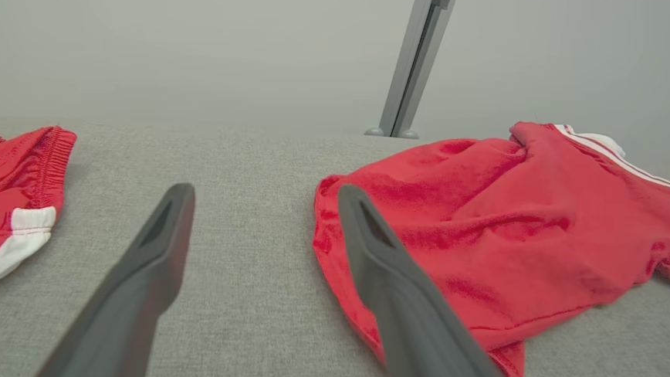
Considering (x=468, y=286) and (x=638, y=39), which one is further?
(x=638, y=39)

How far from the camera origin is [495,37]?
0.679 m

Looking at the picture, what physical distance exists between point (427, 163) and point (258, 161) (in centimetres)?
14.8

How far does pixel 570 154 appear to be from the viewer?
0.411 m

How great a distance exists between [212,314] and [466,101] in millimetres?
669

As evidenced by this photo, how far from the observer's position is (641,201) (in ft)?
1.247

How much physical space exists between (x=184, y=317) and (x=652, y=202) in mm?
416

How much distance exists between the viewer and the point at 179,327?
7.46 inches

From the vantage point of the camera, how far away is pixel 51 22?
0.538 m

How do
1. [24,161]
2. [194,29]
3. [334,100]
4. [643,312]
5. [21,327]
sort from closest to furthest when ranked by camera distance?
[21,327] < [24,161] < [643,312] < [194,29] < [334,100]

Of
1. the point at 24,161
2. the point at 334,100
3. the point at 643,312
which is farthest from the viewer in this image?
the point at 334,100

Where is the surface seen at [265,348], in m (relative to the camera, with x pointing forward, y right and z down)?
(0.192, -0.036, 0.082)

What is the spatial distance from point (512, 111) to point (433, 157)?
51.8 cm

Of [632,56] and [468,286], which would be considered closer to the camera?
[468,286]

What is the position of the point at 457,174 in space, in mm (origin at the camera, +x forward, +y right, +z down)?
(313, 95, -11)

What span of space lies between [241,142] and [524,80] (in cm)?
59.0

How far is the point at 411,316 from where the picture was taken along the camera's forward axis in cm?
7.1

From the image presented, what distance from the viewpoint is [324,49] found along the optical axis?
643 mm

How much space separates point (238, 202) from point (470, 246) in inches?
6.37

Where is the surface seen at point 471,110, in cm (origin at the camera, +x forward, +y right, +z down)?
(75.8, 25.7, -14.8)

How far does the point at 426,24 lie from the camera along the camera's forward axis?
2.182 feet

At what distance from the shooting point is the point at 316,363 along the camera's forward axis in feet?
0.633

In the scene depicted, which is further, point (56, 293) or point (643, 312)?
point (643, 312)
